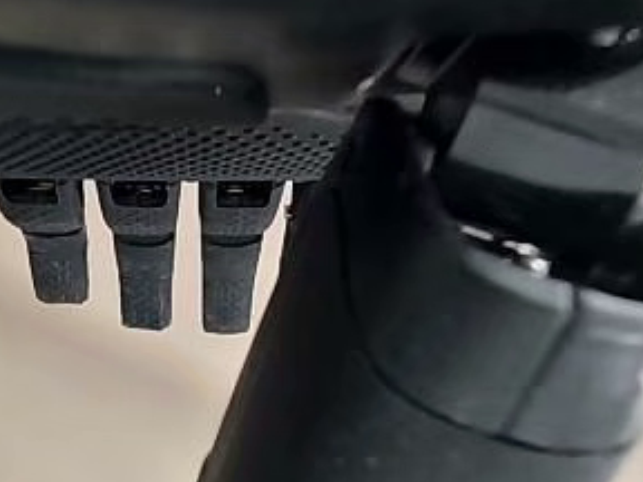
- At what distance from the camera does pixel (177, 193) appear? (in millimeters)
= 139
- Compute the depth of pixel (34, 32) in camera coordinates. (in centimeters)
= 5.1
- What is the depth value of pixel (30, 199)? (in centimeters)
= 13.1
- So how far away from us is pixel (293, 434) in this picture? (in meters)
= 0.061
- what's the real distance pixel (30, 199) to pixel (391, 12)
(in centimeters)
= 10.1
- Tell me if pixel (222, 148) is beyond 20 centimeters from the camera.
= No.
